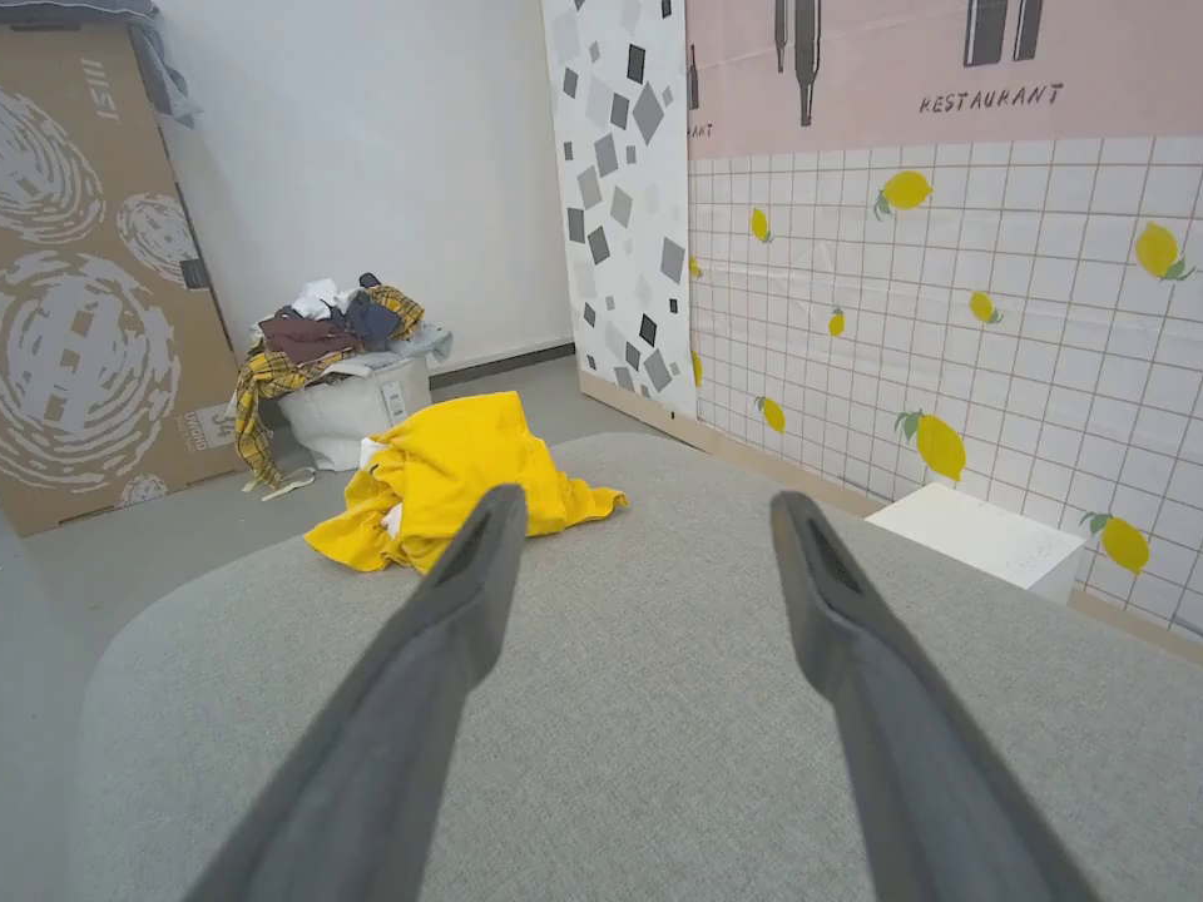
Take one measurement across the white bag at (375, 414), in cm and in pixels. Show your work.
Actual size ≈ 33.6 cm
Edges: (296, 437), (430, 400)
Apparent size = √((430 − 296)² + (437 − 400)²) = 139 px
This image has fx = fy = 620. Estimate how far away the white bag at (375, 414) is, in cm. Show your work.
Distance = focal length × actual size ÷ apparent size = 620 × 33.6 ÷ 139 = 149.9 cm
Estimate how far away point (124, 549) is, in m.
1.317
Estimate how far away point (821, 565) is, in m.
0.093
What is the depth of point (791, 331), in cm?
111.3
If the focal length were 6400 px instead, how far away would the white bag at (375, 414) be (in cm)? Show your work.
Distance = focal length × actual size ÷ apparent size = 6400 × 33.6 ÷ 139 = 1547.1 cm
